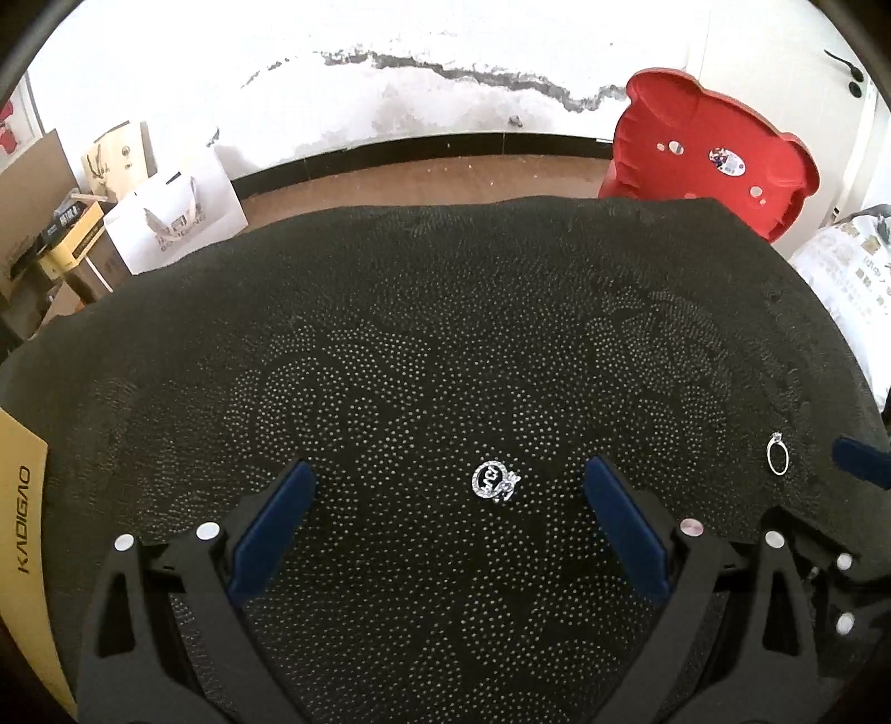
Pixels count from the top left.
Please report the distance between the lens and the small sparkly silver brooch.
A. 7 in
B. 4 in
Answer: B
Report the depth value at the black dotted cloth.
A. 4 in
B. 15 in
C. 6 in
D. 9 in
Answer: C
